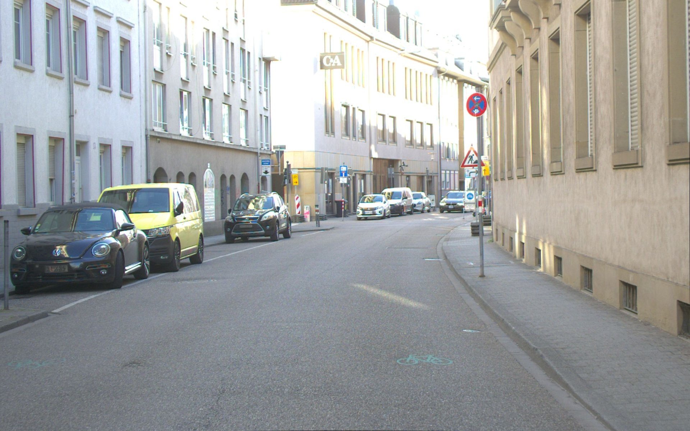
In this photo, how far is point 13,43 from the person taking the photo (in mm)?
25732

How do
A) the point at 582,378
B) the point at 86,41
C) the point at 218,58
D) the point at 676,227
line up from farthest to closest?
the point at 218,58 > the point at 86,41 > the point at 676,227 > the point at 582,378

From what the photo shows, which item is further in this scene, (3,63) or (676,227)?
(3,63)

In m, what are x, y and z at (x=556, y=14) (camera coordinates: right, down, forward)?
(3.51, -3.21, 20.18)

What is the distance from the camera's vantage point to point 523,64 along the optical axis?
26837 mm

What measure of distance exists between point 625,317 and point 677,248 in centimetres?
190

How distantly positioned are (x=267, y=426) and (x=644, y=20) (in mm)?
8286

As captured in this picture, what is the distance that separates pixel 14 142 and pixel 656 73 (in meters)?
16.2

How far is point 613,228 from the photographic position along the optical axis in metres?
15.6

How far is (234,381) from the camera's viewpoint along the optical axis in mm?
9958

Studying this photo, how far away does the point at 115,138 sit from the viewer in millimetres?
33522

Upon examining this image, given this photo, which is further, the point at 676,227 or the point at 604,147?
the point at 604,147

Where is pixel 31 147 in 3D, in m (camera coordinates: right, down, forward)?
(-6.91, -1.40, 27.38)

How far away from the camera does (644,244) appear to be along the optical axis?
1373 centimetres

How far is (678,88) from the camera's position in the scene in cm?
1195

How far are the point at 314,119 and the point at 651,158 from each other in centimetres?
5823

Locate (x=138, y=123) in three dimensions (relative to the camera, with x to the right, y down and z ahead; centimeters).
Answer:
(-595, -254, 3581)

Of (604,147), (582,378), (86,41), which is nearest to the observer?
(582,378)

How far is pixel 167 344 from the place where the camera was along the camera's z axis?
12531 millimetres

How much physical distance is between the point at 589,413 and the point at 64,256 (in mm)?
13091

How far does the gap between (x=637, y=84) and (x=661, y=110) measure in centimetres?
195

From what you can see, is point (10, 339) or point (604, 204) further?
point (604, 204)

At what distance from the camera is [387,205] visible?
7231 centimetres
